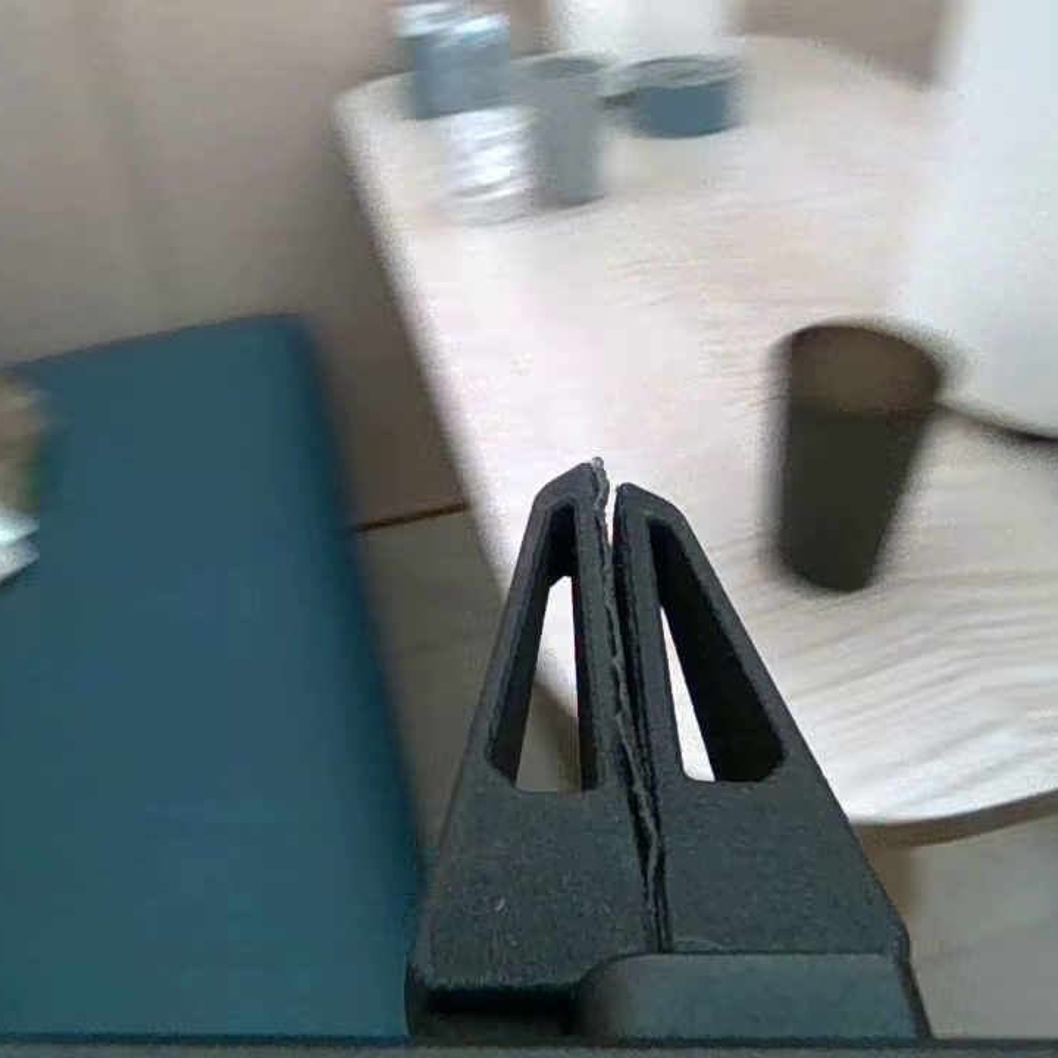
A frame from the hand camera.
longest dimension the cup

Somewhere around 13.0 cm.

